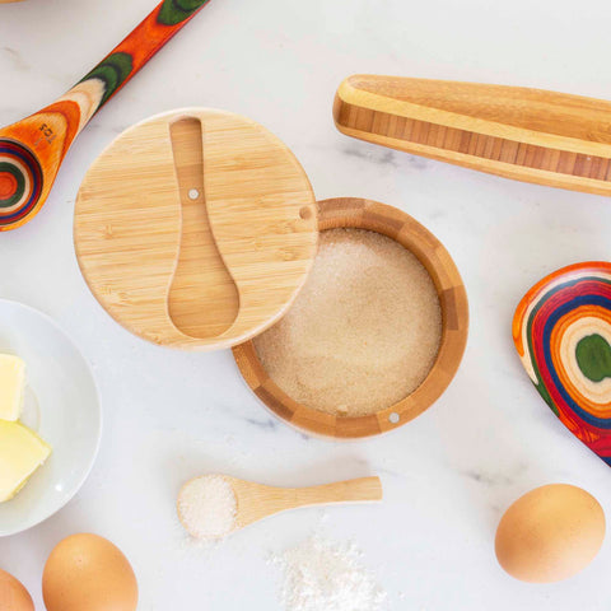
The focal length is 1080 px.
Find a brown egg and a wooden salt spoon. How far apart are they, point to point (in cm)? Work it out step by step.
Brown egg: pixel (550, 533), depth: about 49.6 cm
Wooden salt spoon: pixel (290, 498), depth: about 53.6 cm
Offset across the image: about 12.1 cm
Depth offset = 53.6 - 49.6 = 4.0 cm
Total distance = sqrt(offset across the image^2 + depth offset^2) = sqrt(12.1^2 + 4.0^2) = 12.7 cm
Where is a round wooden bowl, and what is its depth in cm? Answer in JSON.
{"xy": [449, 330], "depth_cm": 51.1}
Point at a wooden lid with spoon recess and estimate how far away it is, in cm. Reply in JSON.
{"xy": [196, 228], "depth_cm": 46.9}
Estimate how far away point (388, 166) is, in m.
0.552
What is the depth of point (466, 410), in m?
0.545
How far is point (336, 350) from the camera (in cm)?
52.2
